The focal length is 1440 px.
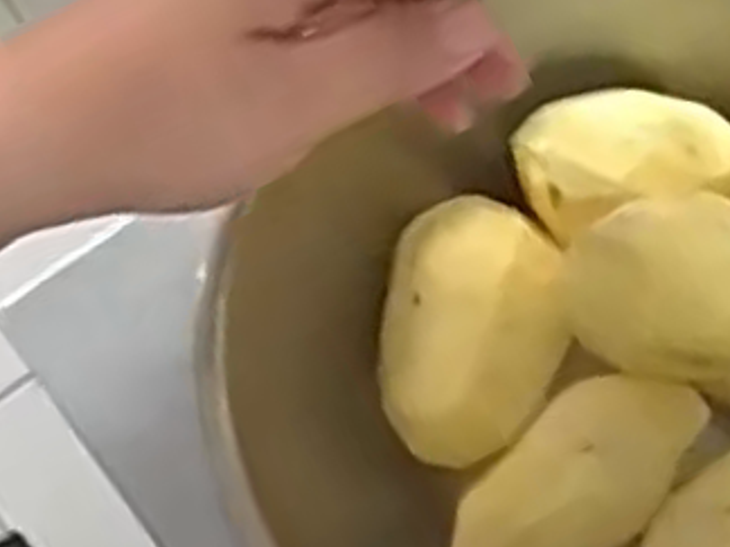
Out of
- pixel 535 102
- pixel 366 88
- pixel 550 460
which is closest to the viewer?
pixel 366 88

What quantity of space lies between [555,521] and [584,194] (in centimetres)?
12.2

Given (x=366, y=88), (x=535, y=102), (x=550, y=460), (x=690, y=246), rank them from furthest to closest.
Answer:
(x=535, y=102)
(x=550, y=460)
(x=690, y=246)
(x=366, y=88)

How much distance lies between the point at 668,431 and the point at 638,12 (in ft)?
0.539

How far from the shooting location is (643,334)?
485 millimetres

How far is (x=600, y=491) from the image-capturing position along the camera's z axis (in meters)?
0.504

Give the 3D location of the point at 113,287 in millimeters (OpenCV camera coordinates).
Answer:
(-103, 6, 619)

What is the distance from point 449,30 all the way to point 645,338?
151mm

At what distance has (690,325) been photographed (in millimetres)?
472

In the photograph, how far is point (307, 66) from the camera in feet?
1.227

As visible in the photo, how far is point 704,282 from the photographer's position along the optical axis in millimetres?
463

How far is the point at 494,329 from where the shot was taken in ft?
1.714

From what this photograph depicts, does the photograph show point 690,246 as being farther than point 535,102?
No

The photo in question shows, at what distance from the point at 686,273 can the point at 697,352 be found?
0.110 feet

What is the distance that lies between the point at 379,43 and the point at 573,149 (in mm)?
168

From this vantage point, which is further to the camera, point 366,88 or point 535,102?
point 535,102

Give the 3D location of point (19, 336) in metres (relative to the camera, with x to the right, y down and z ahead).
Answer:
(-0.140, 0.026, 0.619)

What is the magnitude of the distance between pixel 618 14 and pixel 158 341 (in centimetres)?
22.9

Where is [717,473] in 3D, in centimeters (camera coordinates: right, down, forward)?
(12.8, 7.3, 51.1)

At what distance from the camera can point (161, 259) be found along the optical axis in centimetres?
62.1

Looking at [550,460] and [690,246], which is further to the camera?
[550,460]

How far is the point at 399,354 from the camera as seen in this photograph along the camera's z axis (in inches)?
21.14

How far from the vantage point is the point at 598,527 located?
50.7 cm
